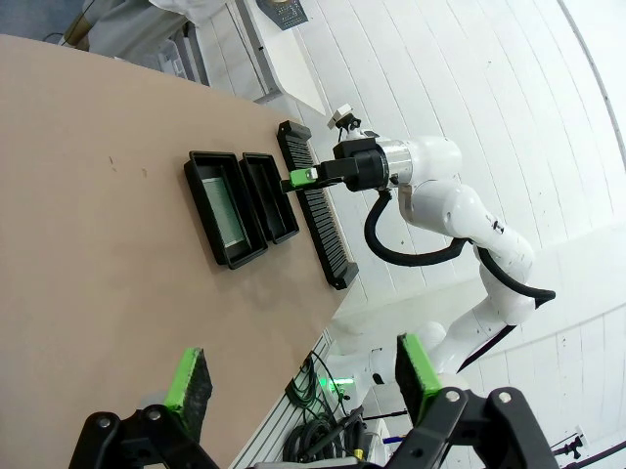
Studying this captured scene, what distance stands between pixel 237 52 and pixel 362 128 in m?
1.04

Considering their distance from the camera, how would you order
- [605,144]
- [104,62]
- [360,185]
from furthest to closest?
[605,144], [360,185], [104,62]

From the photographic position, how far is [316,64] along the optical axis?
2.00 metres

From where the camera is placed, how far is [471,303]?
6.430ft

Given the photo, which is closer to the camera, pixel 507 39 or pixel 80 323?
pixel 80 323

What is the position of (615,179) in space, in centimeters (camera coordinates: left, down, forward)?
(-187.4, -37.1, 158.1)

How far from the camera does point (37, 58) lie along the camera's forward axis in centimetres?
28.2

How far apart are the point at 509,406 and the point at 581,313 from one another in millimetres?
2335

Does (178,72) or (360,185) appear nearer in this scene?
(360,185)

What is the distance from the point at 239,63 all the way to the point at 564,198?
2.26m

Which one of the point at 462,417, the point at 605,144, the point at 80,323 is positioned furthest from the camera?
the point at 605,144

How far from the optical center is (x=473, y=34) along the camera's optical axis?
5.579 ft

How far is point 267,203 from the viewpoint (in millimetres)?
731

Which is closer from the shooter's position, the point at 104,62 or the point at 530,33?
the point at 104,62

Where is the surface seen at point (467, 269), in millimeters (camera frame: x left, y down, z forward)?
(-928, 179, 1977)

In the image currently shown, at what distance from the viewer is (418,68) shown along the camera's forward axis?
1.84 m

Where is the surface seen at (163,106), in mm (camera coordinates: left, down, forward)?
(235, -210, 502)

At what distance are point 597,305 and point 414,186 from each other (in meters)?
2.00

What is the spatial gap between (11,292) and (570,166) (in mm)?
2344

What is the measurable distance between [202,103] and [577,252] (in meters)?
2.12

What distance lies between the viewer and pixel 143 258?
389 mm

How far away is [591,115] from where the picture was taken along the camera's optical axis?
157.2 cm

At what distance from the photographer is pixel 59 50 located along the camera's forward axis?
31.5 centimetres
